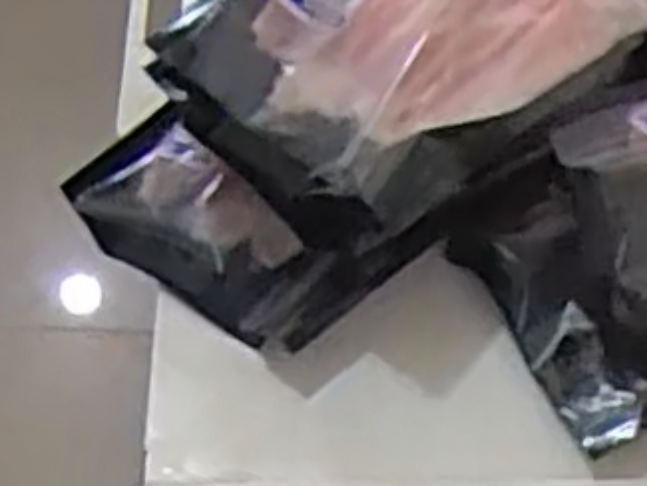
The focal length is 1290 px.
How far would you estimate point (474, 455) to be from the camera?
0.657 metres

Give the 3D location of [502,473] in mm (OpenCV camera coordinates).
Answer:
(91, 117, 651)

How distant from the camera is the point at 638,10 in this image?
763 mm

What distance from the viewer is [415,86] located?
712 mm

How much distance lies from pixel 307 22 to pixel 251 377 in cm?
19.7

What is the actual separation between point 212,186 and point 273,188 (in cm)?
9.7

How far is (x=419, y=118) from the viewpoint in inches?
26.93

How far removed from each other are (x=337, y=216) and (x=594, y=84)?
178 millimetres

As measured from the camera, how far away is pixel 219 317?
0.703 m

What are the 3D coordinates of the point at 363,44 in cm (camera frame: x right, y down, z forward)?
(2.2, -10.8, 70.7)

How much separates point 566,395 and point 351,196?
16.0 centimetres

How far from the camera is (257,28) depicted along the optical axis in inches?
28.05

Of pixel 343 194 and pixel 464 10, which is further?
pixel 464 10

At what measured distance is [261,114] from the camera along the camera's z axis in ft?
2.241

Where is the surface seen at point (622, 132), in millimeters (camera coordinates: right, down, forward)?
(167, -62, 711)

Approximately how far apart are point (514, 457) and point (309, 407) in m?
0.112

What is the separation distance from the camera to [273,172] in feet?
2.170

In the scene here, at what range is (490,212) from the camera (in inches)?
27.43

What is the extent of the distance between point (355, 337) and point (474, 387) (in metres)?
0.070
